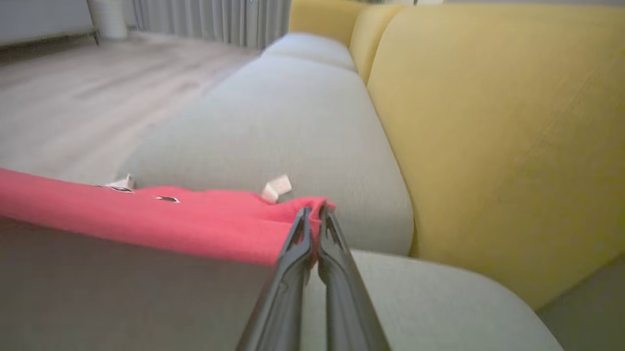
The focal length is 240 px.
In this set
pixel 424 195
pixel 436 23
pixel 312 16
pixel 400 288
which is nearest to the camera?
pixel 400 288

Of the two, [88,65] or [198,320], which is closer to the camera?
[198,320]

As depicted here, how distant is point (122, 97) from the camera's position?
135.6 centimetres

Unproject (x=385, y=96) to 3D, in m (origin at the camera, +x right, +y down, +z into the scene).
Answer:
(0.266, -0.362, 0.876)

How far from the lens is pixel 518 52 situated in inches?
13.08

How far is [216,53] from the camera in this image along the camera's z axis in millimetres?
2470

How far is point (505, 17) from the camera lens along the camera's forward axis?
398 millimetres

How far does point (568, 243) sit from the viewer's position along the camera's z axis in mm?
354

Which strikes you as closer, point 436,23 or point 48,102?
point 436,23

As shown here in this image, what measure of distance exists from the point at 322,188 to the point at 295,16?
2350 millimetres

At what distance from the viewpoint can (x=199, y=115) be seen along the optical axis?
0.54 metres

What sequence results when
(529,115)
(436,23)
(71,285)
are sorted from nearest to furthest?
(71,285)
(529,115)
(436,23)

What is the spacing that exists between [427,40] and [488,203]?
0.51m

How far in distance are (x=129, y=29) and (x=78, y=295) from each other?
398.9 centimetres

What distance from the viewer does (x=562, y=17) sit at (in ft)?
0.99

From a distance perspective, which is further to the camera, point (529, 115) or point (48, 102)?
point (48, 102)

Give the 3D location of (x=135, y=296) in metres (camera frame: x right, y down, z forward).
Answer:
(-0.152, 0.088, 0.203)

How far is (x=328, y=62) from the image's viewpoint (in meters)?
1.30

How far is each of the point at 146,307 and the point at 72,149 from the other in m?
1.14

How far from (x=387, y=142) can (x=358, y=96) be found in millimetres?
335

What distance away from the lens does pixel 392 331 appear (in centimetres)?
22.4

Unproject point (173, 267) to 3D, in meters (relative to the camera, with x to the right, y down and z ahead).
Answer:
(-0.135, 0.070, 0.231)

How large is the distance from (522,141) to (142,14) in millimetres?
4037
